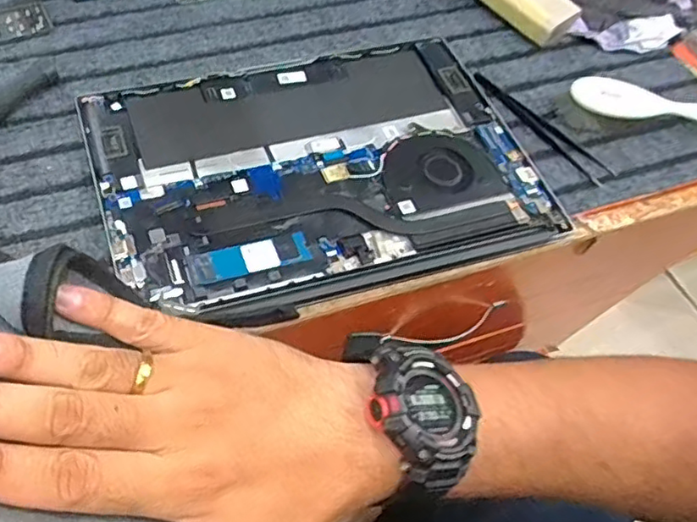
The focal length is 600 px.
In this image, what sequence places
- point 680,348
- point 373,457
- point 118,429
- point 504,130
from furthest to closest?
point 680,348
point 504,130
point 373,457
point 118,429

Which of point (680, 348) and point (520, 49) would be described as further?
point (680, 348)

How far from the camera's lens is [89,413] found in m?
0.196

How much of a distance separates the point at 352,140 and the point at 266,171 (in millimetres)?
78

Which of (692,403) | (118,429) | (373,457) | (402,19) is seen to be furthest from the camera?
(402,19)

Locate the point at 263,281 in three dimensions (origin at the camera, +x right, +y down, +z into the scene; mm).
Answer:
(-58, 14, 386)

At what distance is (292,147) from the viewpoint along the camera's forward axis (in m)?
0.454

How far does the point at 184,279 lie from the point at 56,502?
20.2 centimetres

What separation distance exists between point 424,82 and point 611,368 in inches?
11.24

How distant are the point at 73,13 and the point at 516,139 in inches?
15.33

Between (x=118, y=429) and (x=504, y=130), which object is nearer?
(x=118, y=429)

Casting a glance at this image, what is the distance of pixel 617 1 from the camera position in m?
0.627

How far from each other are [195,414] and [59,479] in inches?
2.11

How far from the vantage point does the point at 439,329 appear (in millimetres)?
554

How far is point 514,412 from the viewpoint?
11.19 inches

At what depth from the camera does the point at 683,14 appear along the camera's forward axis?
0.657 meters

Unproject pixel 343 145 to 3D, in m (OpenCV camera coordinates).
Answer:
(-0.008, -0.088, 0.469)

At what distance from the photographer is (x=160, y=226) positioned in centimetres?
38.8

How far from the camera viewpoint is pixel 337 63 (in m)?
0.511

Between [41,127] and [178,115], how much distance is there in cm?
10.6

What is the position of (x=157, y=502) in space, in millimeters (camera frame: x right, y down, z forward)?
(-69, 87, 202)

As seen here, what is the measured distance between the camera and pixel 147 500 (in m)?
0.199

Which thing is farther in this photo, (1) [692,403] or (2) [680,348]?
(2) [680,348]
